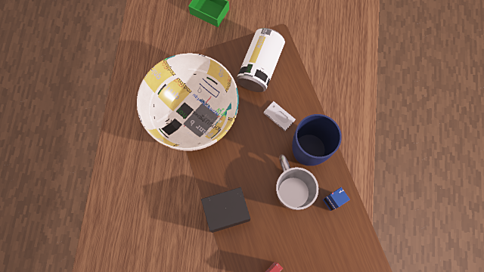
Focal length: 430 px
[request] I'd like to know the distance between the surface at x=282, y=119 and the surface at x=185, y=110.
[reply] Around 20.5 centimeters.
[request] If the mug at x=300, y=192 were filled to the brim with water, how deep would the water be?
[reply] Around 6.1 centimeters.
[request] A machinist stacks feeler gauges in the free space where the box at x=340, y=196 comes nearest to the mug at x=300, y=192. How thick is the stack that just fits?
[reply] Around 2.0 centimeters.
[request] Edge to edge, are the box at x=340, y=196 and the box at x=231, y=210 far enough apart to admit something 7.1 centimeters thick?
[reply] Yes.
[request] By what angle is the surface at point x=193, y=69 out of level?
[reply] Around 56°.
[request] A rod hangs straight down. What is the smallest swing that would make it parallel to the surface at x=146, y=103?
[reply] Around 25°.
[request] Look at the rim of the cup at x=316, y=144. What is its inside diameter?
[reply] Around 7.8 centimeters.
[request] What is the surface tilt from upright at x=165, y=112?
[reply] Around 53°.
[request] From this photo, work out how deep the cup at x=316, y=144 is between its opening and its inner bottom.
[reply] Around 10.9 centimeters.
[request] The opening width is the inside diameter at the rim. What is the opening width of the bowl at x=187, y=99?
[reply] Around 19.2 centimeters.
